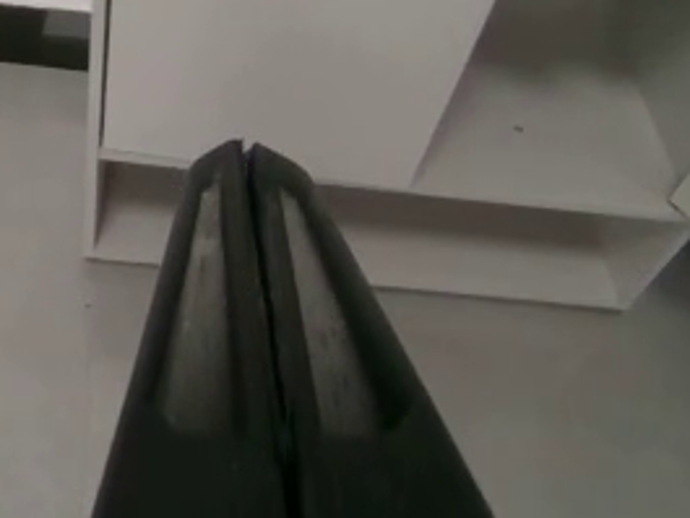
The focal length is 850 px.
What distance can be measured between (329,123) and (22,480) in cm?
29.2

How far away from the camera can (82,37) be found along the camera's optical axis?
720 mm

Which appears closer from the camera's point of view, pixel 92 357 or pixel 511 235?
pixel 92 357

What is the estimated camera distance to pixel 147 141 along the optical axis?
52.1cm

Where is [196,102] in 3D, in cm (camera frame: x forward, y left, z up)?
(50.0, 8.8, 9.3)

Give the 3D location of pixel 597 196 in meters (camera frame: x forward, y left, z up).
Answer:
(0.638, -0.170, 0.045)

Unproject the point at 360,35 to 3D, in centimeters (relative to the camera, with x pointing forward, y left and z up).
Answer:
(47.8, -0.7, 12.4)

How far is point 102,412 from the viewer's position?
1.849 ft

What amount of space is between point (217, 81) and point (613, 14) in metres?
0.401

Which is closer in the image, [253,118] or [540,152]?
[253,118]

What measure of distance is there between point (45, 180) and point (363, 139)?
0.901 ft

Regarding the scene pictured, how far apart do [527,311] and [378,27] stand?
1.052 feet

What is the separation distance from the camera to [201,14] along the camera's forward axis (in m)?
0.452

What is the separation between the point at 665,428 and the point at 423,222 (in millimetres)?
228

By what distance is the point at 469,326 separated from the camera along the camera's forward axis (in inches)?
27.34

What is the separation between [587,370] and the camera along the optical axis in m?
0.700

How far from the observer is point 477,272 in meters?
0.709

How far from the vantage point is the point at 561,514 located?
62.1 centimetres

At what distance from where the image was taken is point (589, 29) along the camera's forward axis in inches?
29.50
